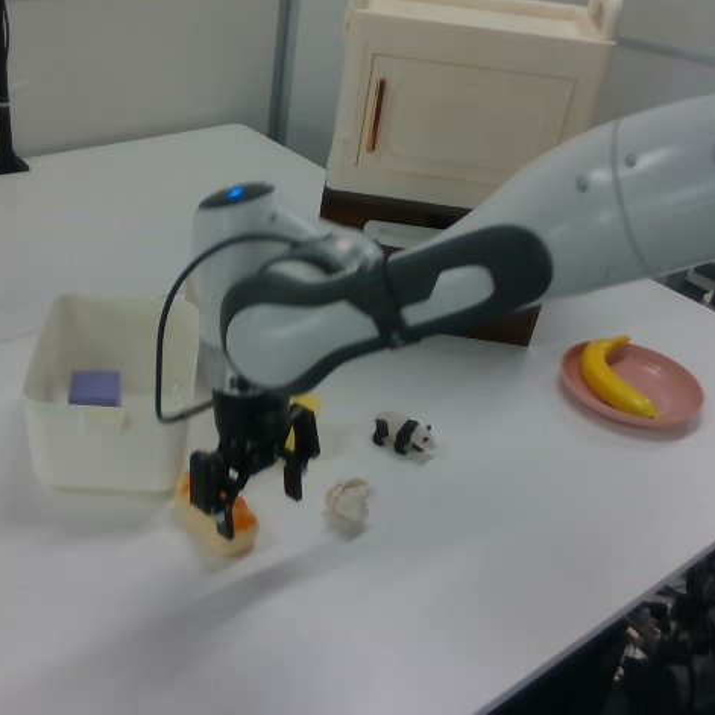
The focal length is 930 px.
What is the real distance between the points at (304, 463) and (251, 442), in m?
0.086
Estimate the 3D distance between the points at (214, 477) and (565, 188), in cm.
42.8
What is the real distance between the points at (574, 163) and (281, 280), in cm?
21.9
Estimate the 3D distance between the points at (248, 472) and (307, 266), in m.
0.264
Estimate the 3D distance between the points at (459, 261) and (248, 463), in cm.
35.2
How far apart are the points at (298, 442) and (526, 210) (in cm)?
42.7
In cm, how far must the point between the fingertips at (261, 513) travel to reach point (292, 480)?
4.7
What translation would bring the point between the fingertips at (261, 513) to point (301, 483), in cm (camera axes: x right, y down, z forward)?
4.1, -3.0, 0.9
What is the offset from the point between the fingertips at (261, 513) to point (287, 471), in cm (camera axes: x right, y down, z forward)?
2.7, -4.2, 1.4
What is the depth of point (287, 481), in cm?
97.8
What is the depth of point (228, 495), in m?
0.898
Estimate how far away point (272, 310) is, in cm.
68.1
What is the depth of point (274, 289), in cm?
68.4
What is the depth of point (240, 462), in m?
0.895
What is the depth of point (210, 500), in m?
0.883
